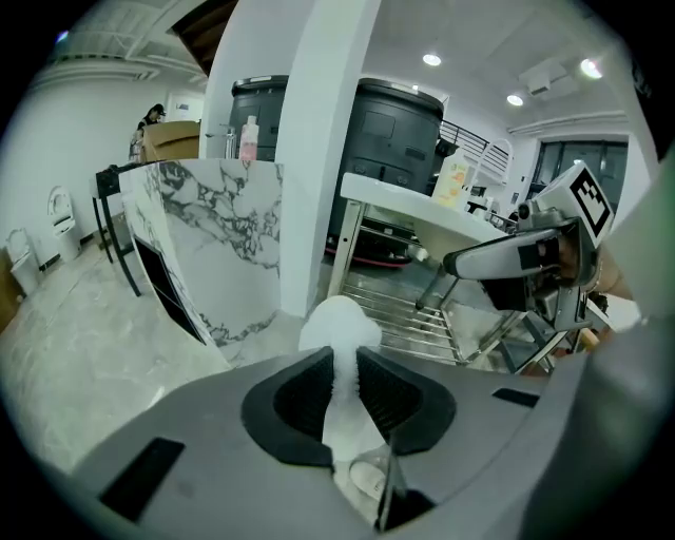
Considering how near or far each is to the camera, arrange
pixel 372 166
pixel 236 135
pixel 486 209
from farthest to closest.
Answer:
pixel 486 209 > pixel 372 166 > pixel 236 135

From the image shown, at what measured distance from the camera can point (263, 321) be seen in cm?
75.2

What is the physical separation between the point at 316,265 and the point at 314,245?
16.2 cm

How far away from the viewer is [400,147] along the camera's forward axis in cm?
66.5

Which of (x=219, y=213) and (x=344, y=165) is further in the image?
(x=344, y=165)

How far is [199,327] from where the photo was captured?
41.1 centimetres

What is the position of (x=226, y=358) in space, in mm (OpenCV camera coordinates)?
(-459, 350, 507)

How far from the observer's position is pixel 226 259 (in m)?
0.420

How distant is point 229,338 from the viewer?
1.674 feet

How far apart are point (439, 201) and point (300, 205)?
0.576 metres

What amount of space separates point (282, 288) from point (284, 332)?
247 millimetres

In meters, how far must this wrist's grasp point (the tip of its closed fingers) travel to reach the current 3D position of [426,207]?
0.295

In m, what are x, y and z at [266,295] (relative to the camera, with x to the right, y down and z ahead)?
(-0.364, 0.124, 0.724)

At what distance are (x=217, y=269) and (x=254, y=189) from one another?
0.893 ft

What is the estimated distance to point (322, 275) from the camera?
38.99 inches

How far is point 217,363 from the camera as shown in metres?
0.574

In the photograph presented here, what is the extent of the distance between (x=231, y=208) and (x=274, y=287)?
48.8cm

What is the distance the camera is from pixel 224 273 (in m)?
0.427

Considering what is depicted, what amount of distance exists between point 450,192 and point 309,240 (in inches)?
24.91

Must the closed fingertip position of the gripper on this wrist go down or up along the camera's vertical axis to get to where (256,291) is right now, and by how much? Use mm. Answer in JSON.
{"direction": "down", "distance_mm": 39}

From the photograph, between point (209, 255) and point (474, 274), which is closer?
point (474, 274)

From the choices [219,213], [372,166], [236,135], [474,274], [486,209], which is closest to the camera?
[474,274]

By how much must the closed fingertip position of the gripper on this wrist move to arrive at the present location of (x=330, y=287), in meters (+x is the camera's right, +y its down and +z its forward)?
(-0.040, -0.004, 0.341)

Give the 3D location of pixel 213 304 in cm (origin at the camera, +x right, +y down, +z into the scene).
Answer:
(-39.1, 10.4, 40.6)

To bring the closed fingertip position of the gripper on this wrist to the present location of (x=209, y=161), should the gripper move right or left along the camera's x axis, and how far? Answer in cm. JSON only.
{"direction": "left", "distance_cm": 30.7}

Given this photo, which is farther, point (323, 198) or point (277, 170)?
point (323, 198)

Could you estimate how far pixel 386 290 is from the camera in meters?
0.937
